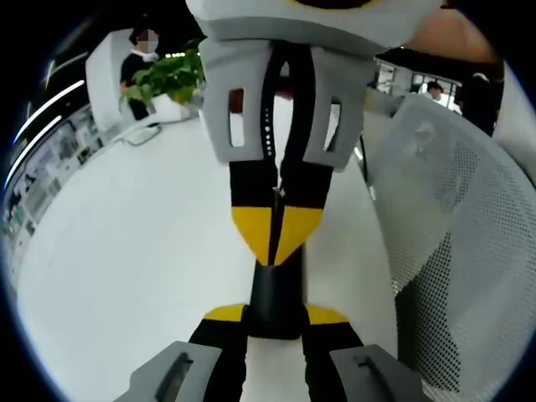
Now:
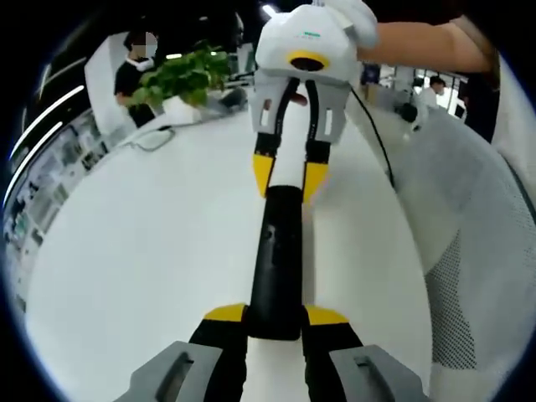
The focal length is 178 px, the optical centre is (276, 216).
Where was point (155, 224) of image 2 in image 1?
[126, 210]
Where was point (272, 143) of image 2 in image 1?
moved
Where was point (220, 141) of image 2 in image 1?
[199, 136]
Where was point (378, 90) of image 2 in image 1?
[375, 95]
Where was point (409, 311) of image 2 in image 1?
[367, 313]
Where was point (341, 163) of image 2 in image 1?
hidden
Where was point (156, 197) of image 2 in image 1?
[132, 186]
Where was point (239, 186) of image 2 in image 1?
[203, 175]
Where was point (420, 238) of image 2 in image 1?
[393, 231]
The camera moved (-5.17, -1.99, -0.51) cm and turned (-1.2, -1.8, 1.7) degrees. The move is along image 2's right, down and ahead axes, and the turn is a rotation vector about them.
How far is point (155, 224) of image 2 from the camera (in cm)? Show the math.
Match in image 1: (126, 210)
Lens distortion: too large to triangulate
Estimated depth ≈ 21.8 cm
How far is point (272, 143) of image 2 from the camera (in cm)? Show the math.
Match in image 1: it moved, so can't triangulate
Estimated depth ≈ 16.0 cm
